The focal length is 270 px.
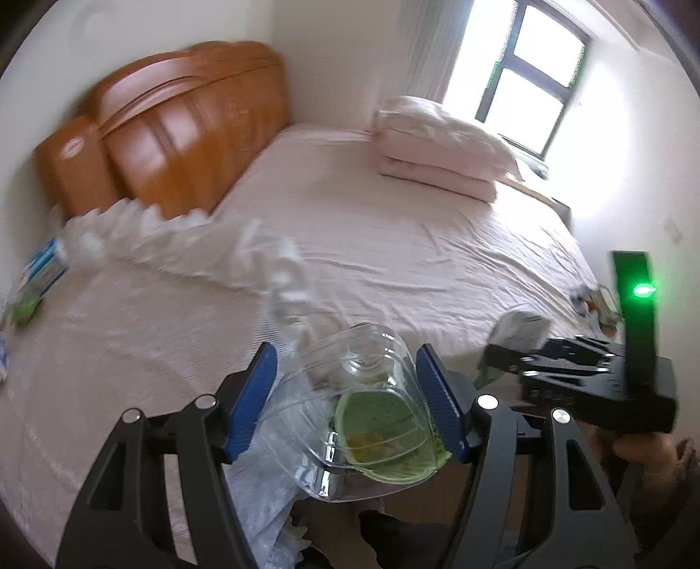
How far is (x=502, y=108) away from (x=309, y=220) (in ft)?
7.67

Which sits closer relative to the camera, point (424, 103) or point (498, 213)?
point (424, 103)

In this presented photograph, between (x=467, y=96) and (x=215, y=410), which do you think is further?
(x=467, y=96)

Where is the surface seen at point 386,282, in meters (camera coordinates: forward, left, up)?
(0.763, -0.118, 0.007)

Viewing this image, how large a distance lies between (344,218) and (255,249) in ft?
2.14

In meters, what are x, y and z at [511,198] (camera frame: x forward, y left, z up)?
(1.375, -1.030, 0.537)

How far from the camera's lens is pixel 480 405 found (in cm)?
6.8

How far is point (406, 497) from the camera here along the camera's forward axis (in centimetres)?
76.7

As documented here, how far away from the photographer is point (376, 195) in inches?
41.54

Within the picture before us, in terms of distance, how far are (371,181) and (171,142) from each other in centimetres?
83.2

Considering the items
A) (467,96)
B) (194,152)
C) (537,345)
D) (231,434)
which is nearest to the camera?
(231,434)

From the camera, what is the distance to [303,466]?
107 mm

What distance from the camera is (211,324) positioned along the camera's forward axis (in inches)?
9.89

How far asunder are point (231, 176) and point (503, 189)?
1550 millimetres

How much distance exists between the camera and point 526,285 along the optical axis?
2.865ft

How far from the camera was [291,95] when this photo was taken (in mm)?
1388

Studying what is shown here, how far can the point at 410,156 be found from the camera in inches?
42.68
